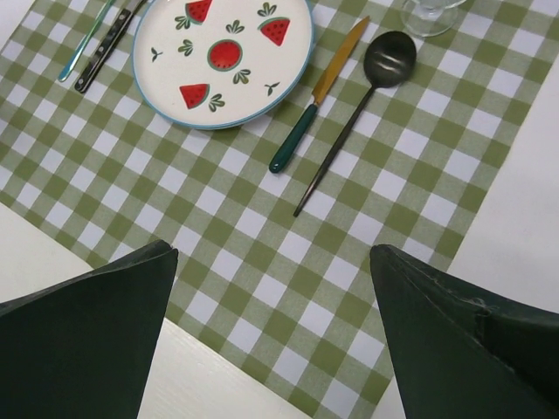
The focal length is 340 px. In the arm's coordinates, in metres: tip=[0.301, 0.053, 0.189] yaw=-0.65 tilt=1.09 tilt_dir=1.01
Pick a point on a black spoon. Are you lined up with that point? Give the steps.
Black spoon: at (390, 56)
Going straight down, the gripper lands at: (306, 266)
Offset right in the image ≈ 0.087 m
Offset up in the image ≈ 0.198 m
Image right, in the arm's axes = (cos(yaw), sin(yaw)) = (cos(-0.65), sin(-0.65)) = (0.796, -0.605)
Image up, in the arm's axes = (-sin(yaw), cos(yaw)) = (0.605, 0.796)
Move = offset right · image right + offset up · image up = 0.087 · (0.796, -0.605) + 0.198 · (0.605, 0.796) = (0.189, 0.105) m
New position = tip + move = (0.301, 0.053) + (0.189, 0.105) = (0.490, 0.158) m
Length of the move = √(0.189² + 0.105²) = 0.216 m
Lined up (within 0.02 m)? 0.216 ≥ 0.02, so no
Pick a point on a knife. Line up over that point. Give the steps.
Knife: at (286, 152)
Going straight down, the gripper lands at: (306, 266)
Offset right in the image ≈ -0.018 m
Offset up in the image ≈ 0.111 m
Image right, in the arm's axes = (cos(yaw), sin(yaw)) = (cos(-0.65), sin(-0.65)) = (0.796, -0.605)
Image up, in the arm's axes = (-sin(yaw), cos(yaw)) = (0.605, 0.796)
Move = offset right · image right + offset up · image up = -0.018 · (0.796, -0.605) + 0.111 · (0.605, 0.796) = (0.053, 0.099) m
New position = tip + move = (0.301, 0.053) + (0.053, 0.099) = (0.354, 0.152) m
Length of the move = √(0.053² + 0.099²) = 0.112 m
Already lined up (within 0.02 m)? 0.112 ≥ 0.02, so no
